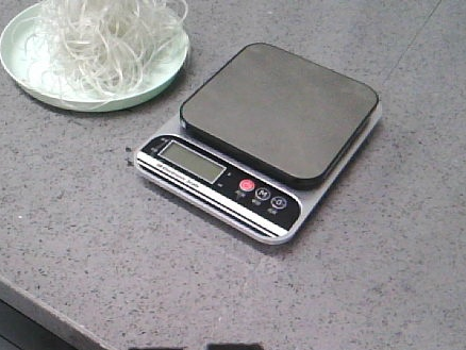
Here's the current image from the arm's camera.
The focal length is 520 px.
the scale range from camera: 420 millimeters
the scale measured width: 140 millimeters
